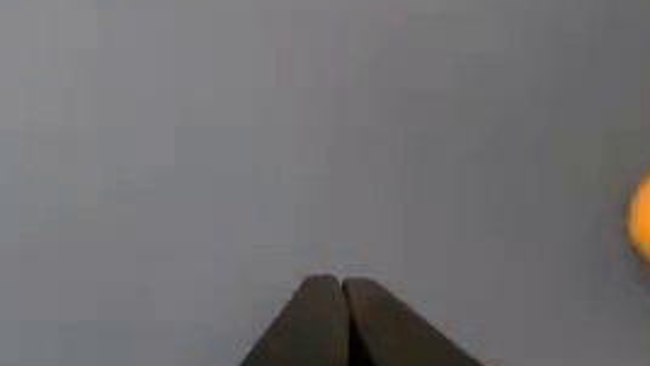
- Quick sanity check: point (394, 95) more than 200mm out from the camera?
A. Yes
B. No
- B.
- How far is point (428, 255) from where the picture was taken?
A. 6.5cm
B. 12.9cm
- B.
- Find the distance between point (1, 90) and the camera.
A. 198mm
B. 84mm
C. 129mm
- C.
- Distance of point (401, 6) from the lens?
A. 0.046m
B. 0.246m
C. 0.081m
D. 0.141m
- D.
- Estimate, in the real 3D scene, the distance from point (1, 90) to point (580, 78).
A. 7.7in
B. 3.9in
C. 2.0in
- B.
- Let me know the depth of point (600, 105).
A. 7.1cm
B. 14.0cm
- B.
